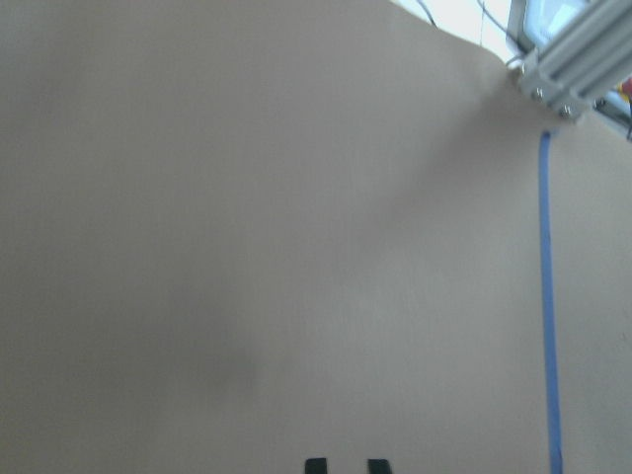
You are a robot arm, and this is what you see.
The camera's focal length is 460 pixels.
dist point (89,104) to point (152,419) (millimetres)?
191 mm
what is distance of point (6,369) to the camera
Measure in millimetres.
204 mm
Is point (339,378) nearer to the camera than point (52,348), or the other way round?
point (52,348)
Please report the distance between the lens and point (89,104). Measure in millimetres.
283 mm
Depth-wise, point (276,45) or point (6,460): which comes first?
point (6,460)
